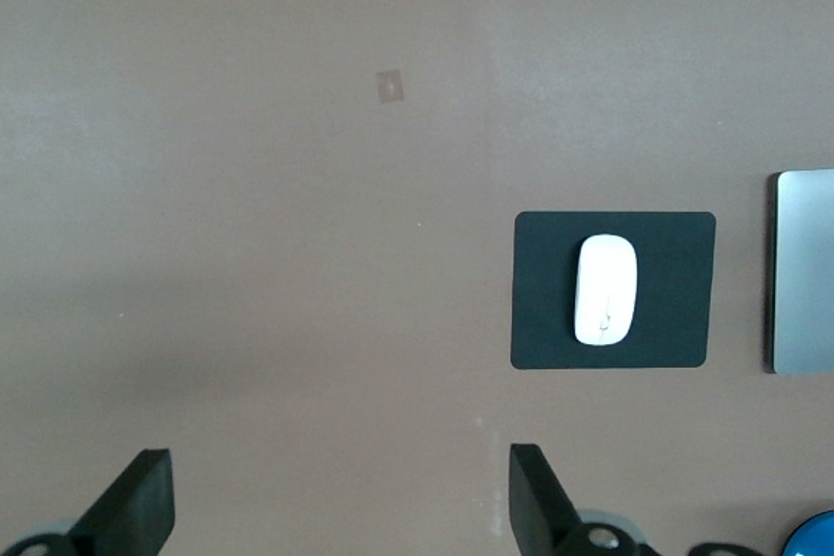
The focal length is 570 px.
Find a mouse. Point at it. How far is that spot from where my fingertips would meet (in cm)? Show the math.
Where the fingertips would meet: pixel (343, 457), depth ≈ 16.4 cm
Mouse: pixel (605, 293), depth ≈ 56.7 cm
Forward = object depth - fingertip depth = 56.7 - 16.4 = 40.3 cm
Right of the fingertips ≈ 23.5 cm
Down from the fingertips ≈ -1.1 cm
Distance = √(forward² + right² + down²) = √(40.3² + 23.5² + (-1.1)²) = 46.7 cm
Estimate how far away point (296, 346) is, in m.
0.576
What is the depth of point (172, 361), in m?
0.574
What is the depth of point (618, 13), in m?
0.546
